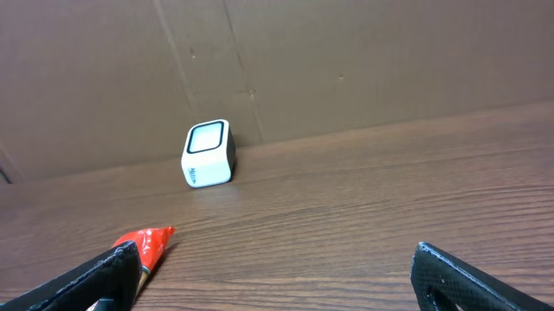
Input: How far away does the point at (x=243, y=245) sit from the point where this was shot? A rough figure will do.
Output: about 37 centimeters
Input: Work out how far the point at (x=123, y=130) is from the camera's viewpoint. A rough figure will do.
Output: about 72 centimeters
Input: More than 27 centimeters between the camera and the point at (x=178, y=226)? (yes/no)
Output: yes
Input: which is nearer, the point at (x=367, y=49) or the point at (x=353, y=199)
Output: the point at (x=353, y=199)
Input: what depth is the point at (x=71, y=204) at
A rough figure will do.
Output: about 62 centimeters
